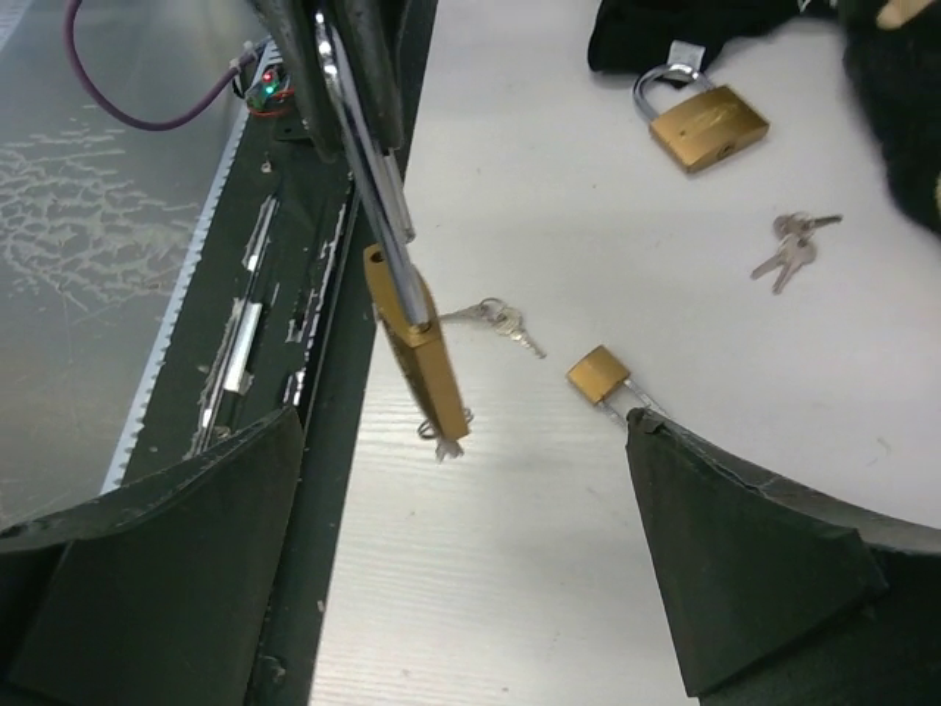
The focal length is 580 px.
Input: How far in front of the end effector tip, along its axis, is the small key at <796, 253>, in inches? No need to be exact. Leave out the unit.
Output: 8
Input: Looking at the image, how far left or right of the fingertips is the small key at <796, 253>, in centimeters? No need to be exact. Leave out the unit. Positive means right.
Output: 21
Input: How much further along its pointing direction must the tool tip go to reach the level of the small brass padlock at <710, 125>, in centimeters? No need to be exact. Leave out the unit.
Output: 30
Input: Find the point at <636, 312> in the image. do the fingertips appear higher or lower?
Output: lower
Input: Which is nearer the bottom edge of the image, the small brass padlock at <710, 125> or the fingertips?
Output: the fingertips
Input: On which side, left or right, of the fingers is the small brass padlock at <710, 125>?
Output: right
